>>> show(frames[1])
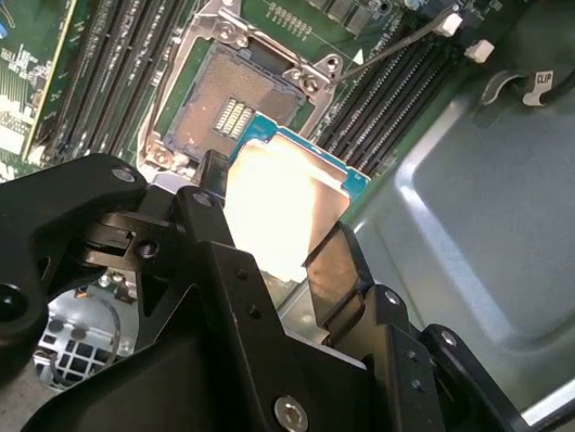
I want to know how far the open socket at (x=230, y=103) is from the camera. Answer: It's 21 cm away.
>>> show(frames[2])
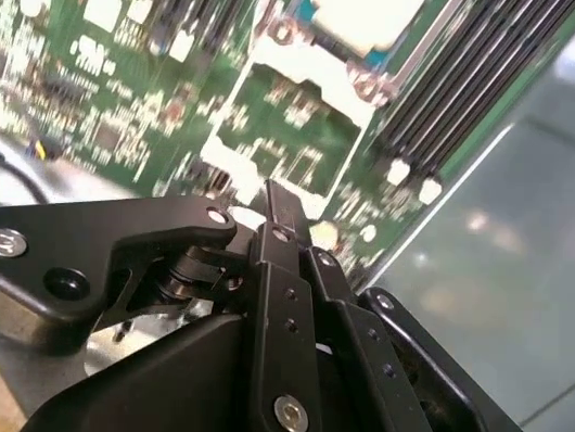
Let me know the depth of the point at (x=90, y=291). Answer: Maybe 7 cm.
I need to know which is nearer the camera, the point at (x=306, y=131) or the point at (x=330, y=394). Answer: That would be the point at (x=330, y=394).
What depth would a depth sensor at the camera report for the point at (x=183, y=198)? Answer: Looks like 11 cm.
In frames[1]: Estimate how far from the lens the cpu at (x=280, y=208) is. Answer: That's 14 cm.
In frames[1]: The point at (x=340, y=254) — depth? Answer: I'd say 14 cm.
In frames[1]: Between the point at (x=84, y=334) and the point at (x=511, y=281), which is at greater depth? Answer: Farther: the point at (x=84, y=334)
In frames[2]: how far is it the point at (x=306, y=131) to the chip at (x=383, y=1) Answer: Estimated: 7 cm.
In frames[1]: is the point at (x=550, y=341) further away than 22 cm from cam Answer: Nope
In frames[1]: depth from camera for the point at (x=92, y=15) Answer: Somewhere near 18 cm.
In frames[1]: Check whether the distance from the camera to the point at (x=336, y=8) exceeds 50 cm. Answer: Nope
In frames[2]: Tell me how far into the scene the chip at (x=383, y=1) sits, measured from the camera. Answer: Its depth is about 18 cm.
